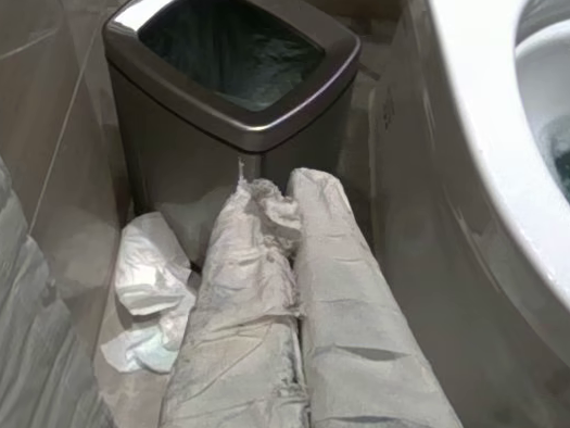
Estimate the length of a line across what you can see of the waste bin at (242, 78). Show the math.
Actual size ≈ 26.8 cm
Edge pixels: (126, 156), (332, 19)
Size in pixels = √((332 − 126)² + (156 − 19)²) = 247 px
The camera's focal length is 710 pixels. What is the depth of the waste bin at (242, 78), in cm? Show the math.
Depth = focal length × actual size ÷ size in pixels = 710 × 26.8 ÷ 247 = 77.0 cm
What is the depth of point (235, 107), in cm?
64.7
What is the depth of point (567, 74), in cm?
63.8
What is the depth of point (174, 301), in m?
0.845
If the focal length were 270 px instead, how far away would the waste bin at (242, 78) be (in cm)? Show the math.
Depth = focal length × actual size ÷ size in pixels = 270 × 26.8 ÷ 247 = 29.3 cm
